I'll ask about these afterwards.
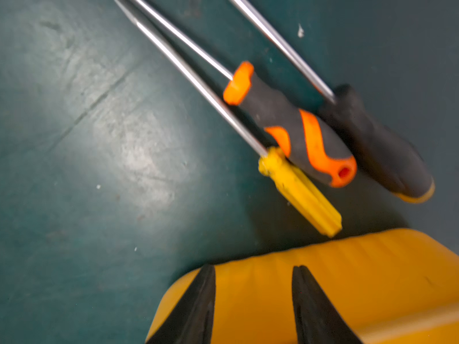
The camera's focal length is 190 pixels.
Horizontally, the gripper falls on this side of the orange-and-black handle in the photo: left
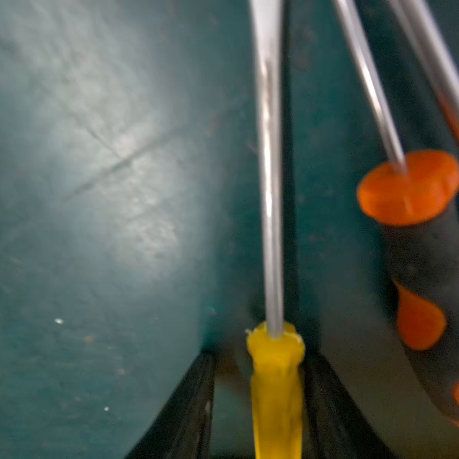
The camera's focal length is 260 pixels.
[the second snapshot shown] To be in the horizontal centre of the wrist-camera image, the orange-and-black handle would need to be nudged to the left.
